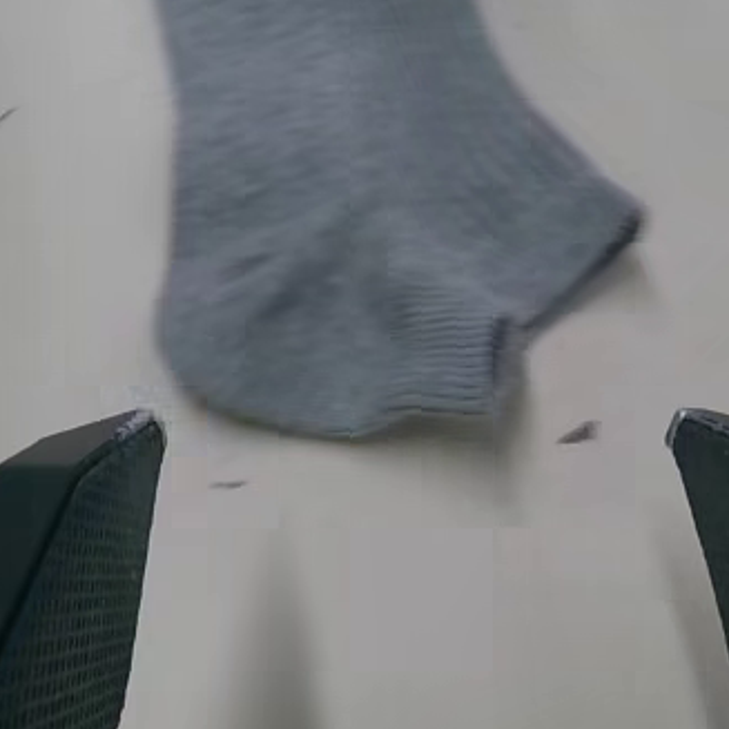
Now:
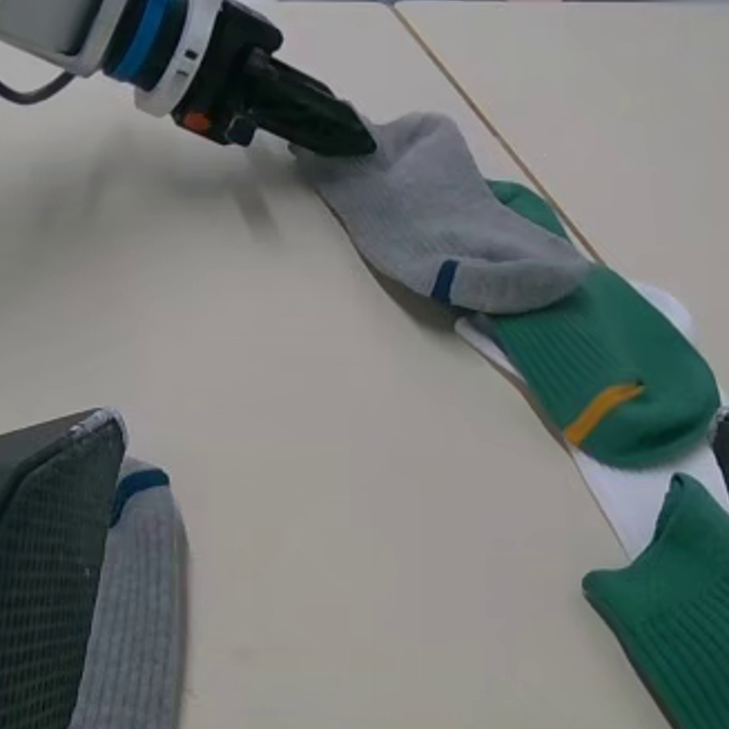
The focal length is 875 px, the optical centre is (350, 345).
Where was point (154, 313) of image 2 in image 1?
out of view
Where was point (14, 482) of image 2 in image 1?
on the gripper
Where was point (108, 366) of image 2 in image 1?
out of view
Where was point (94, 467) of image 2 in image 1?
on the gripper
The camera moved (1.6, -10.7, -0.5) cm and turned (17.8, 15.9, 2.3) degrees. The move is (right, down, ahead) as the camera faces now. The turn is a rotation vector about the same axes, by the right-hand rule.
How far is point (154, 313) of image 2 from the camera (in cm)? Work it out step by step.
Same point in image 1: out of view, so can't triangulate
Depth by eye ≈ 38.3 cm
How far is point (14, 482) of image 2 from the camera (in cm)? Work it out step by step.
Same point in image 1: it moves with the camera, so can't triangulate
Depth by eye ≈ 7.4 cm
